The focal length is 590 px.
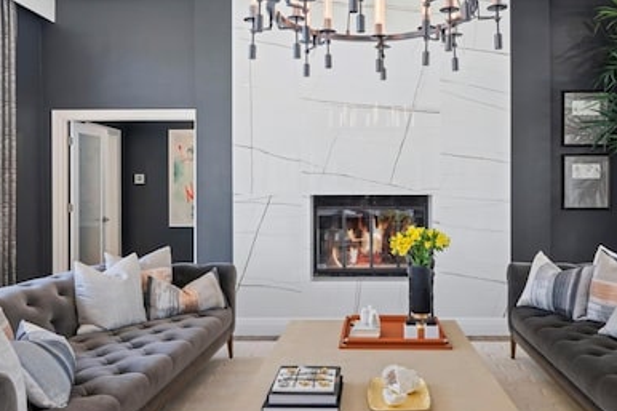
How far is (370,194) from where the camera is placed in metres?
4.90

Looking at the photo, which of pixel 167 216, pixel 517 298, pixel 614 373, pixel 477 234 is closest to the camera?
pixel 614 373

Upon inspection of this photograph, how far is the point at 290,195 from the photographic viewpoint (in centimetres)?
491

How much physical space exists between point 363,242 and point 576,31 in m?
2.73

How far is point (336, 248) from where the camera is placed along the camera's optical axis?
5.04m

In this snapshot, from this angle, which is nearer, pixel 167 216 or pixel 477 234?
pixel 477 234

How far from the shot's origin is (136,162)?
25.0 ft

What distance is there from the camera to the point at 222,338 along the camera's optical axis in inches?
148

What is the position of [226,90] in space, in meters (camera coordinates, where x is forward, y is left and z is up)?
(5.42, 0.73, 1.03)

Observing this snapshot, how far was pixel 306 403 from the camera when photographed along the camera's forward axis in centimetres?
201

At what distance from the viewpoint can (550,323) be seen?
324 cm

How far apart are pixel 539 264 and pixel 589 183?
74.3 inches

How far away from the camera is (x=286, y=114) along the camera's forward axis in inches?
193

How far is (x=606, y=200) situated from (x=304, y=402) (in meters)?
4.19

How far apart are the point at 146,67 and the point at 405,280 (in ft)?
10.2

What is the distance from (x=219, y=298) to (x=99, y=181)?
3.41 metres

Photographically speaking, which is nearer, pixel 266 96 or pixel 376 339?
pixel 376 339

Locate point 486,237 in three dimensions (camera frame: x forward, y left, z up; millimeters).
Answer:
(4718, -1459, -262)

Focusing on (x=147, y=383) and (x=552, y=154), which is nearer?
(x=147, y=383)

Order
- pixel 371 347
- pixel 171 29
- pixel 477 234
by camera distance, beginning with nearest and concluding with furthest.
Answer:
pixel 371 347 → pixel 477 234 → pixel 171 29

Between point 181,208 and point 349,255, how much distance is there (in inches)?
127

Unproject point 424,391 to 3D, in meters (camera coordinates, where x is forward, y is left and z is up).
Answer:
(2.09, -0.42, -0.67)

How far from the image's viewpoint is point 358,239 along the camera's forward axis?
5.03m
